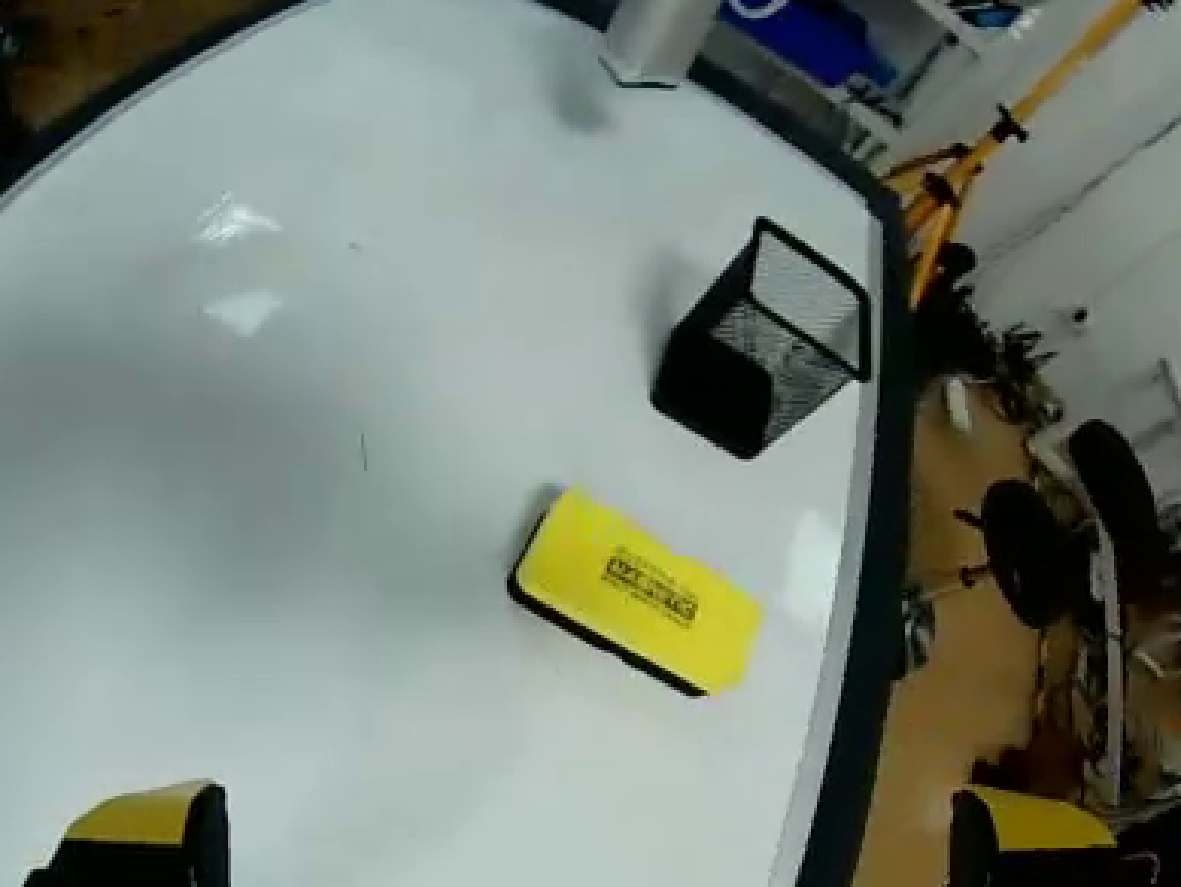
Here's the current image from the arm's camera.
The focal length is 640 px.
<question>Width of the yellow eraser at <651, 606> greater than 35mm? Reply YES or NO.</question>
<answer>YES</answer>
